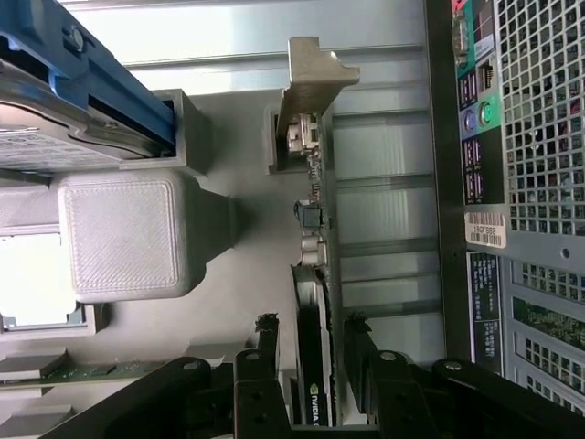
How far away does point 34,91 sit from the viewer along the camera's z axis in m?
0.086

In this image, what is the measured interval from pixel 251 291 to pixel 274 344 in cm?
9.9

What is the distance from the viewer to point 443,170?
0.676 feet

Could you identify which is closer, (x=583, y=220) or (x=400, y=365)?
(x=400, y=365)

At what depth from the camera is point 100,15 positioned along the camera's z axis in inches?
8.60

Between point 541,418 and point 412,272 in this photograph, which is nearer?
point 541,418

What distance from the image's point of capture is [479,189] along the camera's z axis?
0.190 meters

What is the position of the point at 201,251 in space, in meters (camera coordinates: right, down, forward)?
(-0.022, 0.007, 0.089)

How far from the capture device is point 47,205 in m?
0.213

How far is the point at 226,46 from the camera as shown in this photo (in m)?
0.219

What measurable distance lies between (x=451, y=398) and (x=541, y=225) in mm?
94

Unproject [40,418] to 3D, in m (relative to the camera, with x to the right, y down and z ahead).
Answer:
(-0.149, 0.116, 0.212)

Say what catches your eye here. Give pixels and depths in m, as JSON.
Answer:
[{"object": "graphics card", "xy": [311, 294], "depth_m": 0.145}]

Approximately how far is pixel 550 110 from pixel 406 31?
113mm

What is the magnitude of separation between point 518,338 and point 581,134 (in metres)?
0.123

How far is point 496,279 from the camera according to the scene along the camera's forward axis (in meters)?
0.209

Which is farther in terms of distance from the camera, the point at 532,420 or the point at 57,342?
the point at 57,342

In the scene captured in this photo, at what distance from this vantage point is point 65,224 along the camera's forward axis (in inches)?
3.01
